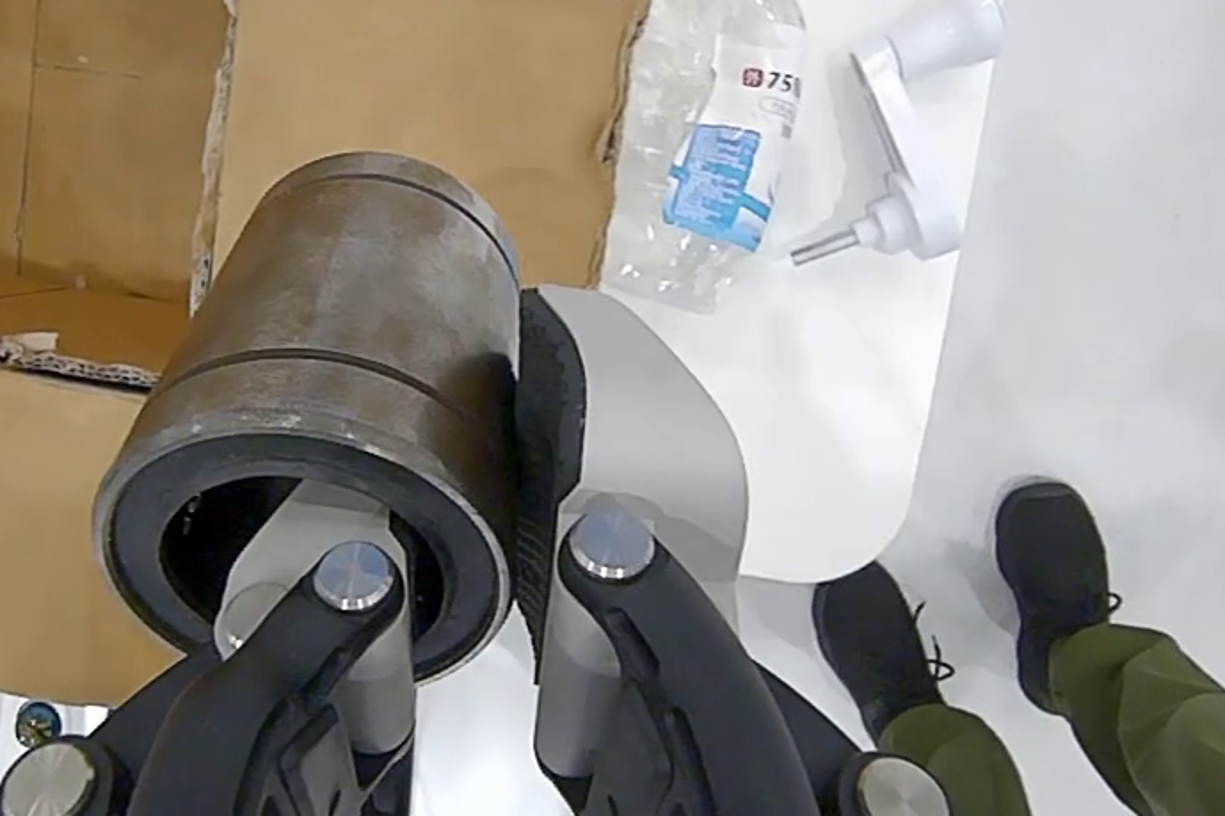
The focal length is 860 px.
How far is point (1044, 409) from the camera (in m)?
0.969
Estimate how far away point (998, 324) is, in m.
0.963
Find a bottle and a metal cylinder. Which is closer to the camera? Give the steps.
Bottle: pixel (719, 54), depth ≈ 34.9 cm
Metal cylinder: pixel (347, 347), depth ≈ 10.4 cm
Depths: 10.4 < 34.9
Closer to the camera: metal cylinder
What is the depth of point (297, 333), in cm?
10.4
